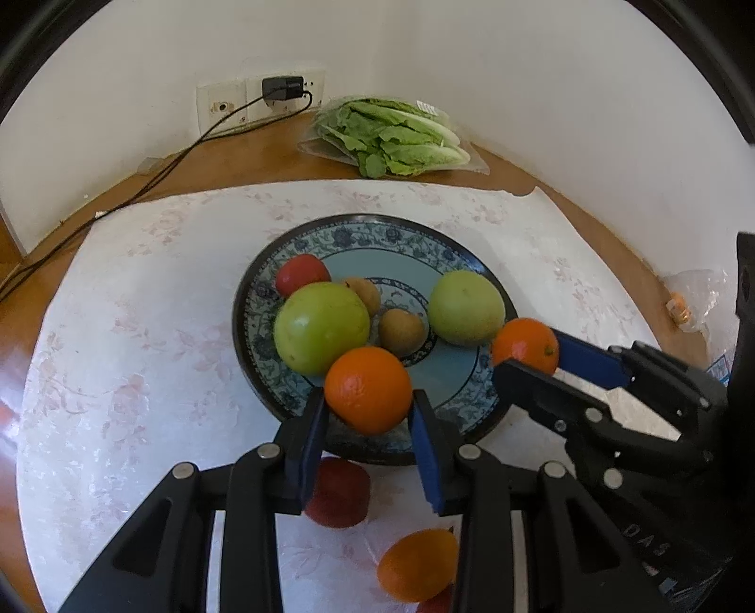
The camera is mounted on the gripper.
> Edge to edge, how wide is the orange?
approx. 34 mm
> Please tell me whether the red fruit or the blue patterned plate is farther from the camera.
the blue patterned plate
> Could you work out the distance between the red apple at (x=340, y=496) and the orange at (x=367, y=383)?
approx. 46 mm
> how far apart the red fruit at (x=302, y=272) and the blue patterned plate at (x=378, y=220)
approx. 92 mm
